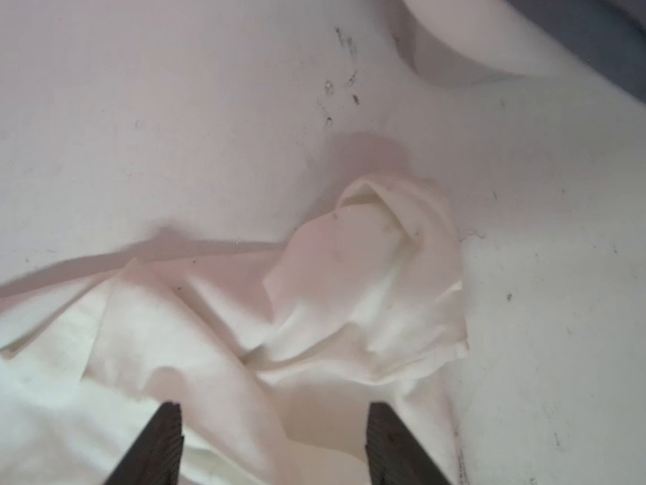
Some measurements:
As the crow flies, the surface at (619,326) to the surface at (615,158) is 0.071 metres.
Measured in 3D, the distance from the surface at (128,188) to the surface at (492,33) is 0.169 metres.
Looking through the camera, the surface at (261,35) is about 0.189 metres away.
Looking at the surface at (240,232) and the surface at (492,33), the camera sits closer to the surface at (492,33).
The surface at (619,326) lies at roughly 0.192 metres from the camera.
